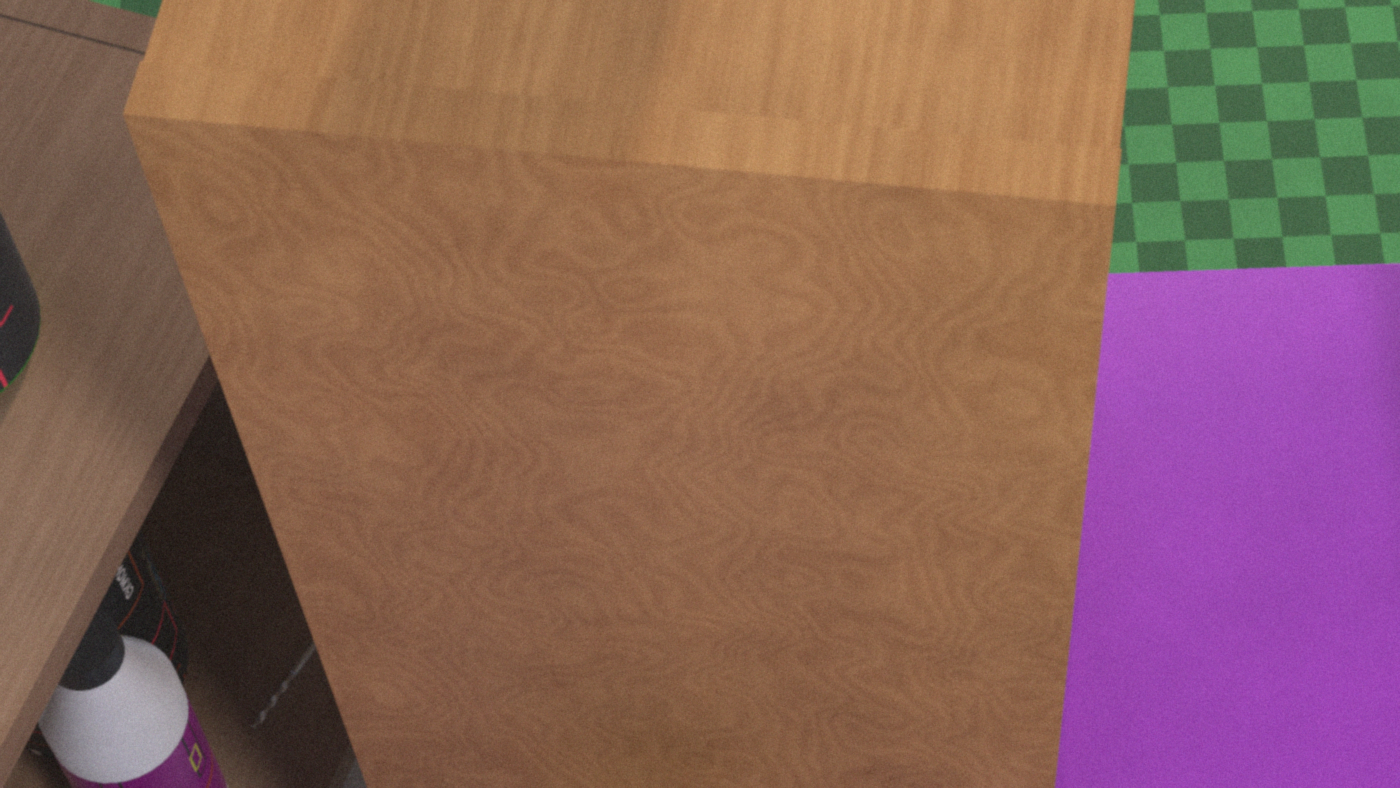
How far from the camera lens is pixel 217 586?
1.304 m

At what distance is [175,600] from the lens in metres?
1.301

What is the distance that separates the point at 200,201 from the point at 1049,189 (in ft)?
0.680

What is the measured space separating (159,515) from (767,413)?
0.622 meters

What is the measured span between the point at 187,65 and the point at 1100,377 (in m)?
0.726

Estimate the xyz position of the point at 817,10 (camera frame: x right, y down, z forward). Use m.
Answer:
(0.028, -0.091, 0.698)

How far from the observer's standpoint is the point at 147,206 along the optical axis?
40.88 inches

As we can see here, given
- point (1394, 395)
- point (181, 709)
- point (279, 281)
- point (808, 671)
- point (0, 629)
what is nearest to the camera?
point (279, 281)

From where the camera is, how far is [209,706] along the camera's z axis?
1272mm

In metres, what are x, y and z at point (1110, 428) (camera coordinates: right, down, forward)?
(0.186, 0.016, 1.340)

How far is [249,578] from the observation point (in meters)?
1.305

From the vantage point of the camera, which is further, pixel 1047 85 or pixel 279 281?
pixel 279 281

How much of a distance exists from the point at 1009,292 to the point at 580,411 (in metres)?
0.133

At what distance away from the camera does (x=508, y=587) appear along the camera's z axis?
2.846ft

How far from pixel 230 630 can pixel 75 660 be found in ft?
0.634

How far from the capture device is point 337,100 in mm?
692

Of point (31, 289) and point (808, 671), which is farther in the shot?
point (31, 289)

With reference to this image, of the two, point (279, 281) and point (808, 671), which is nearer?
point (279, 281)

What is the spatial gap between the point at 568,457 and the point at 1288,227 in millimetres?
1823

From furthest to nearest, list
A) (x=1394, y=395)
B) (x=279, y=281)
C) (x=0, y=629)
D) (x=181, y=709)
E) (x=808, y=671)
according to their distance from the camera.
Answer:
(x=1394, y=395) → (x=181, y=709) → (x=0, y=629) → (x=808, y=671) → (x=279, y=281)

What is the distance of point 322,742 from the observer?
1.260 metres

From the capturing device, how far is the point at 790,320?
2.373ft

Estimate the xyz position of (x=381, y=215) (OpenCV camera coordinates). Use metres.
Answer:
(-0.077, -0.043, 0.712)
